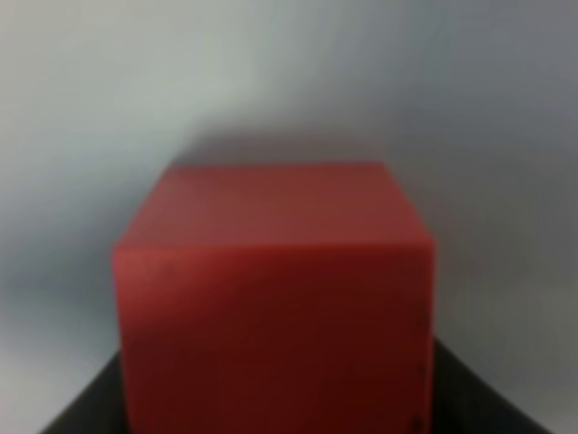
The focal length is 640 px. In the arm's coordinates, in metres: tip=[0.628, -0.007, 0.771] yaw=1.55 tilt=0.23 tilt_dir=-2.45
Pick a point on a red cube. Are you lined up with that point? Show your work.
Red cube: pixel (272, 303)
Spot straight below the gripper: (265, 353)
Error right in the image: about 0.003 m
Error up in the image: about 0.021 m
Image right, in the arm's axes = (cos(yaw), sin(yaw)) = (cos(1.55), sin(1.55)) = (0.021, 1.000)
Image up, in the arm's axes = (-sin(yaw), cos(yaw)) = (-1.000, 0.021)
Move = error right * image right + error up * image up = 0.003 * (0.021, 1.000) + 0.021 * (-1.000, 0.021) = (-0.021, 0.003) m
Goal = tip + move = (0.628, -0.007) + (-0.021, 0.003) = (0.607, -0.004) m
Length of the move = sqrt((-0.021)^2 + 0.003^2) = 0.021 m
Lined up (within 0.02 m)? 0.021 >= 0.02, so no
